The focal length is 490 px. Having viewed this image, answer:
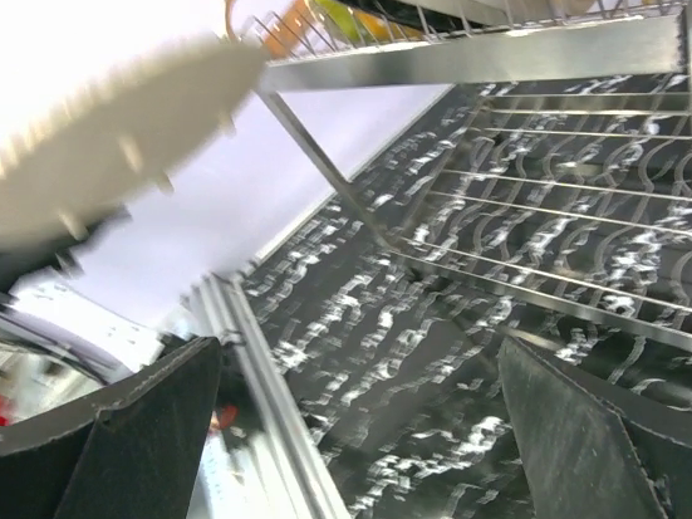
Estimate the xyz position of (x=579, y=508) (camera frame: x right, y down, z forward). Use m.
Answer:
(0.045, 0.048, 0.091)

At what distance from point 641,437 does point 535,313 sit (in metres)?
0.522

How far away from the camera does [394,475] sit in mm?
543

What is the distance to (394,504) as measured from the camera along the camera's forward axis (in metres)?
0.524

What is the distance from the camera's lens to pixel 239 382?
2.532 ft

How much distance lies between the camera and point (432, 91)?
0.942m

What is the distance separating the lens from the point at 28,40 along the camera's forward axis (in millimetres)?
703

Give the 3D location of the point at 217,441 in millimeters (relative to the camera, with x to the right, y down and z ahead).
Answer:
(-190, 271, 724)

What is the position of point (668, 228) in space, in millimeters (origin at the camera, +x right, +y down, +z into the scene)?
(359, -35, 530)

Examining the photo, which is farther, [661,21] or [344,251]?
[344,251]

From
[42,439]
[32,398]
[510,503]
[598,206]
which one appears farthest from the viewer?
[32,398]

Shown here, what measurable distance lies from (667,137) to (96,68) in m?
0.795

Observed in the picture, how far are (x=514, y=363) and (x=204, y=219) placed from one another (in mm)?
869

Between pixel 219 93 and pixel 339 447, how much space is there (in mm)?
477

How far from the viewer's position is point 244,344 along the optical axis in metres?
0.822

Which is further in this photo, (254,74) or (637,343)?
(637,343)

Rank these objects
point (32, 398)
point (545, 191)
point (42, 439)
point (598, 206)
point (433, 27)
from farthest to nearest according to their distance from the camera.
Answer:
point (32, 398) > point (545, 191) > point (598, 206) > point (433, 27) > point (42, 439)

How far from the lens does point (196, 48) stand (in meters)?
0.218

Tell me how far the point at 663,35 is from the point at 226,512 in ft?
2.236

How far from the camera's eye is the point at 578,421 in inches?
3.63

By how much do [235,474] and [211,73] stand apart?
58.5cm

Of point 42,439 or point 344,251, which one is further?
point 344,251

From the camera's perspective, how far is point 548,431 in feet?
0.350
